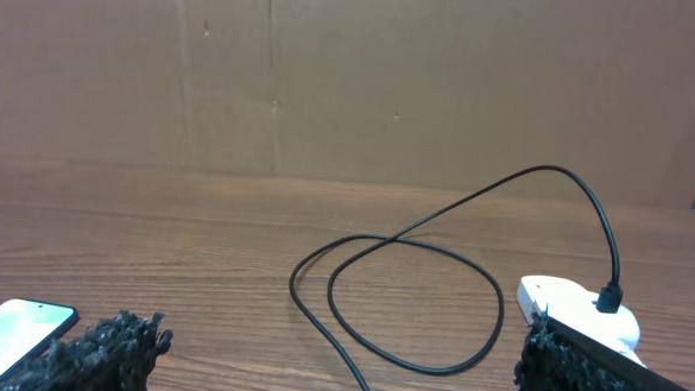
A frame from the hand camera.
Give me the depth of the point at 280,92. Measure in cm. Approximately 59.6 centimeters
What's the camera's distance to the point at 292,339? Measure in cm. Approximately 33.2 centimeters
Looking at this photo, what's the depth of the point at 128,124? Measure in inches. Approximately 25.3 inches
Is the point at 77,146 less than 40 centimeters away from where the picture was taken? No
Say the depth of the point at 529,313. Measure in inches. Approximately 14.2 inches
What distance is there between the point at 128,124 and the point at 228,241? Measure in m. Approximately 0.336 meters
